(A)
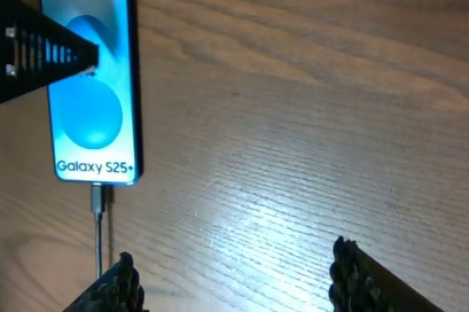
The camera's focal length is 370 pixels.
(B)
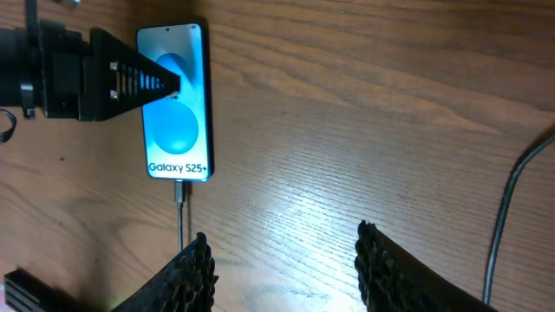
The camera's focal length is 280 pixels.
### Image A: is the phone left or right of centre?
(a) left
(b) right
a

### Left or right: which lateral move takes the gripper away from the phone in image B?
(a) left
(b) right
b

